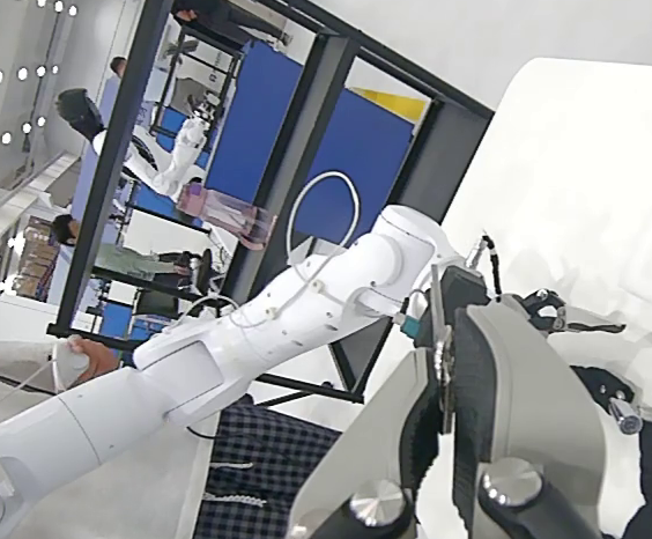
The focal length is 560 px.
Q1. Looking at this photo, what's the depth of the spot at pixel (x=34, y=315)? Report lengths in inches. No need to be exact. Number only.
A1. 233

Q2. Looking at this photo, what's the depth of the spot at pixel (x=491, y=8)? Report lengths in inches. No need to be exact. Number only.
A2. 90

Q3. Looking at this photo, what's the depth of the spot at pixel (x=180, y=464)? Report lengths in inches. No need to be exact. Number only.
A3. 38

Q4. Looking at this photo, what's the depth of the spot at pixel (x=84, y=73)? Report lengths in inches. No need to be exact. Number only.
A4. 259

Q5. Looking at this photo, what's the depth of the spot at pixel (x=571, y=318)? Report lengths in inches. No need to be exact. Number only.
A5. 21

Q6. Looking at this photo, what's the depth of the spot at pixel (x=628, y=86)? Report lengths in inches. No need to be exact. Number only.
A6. 23

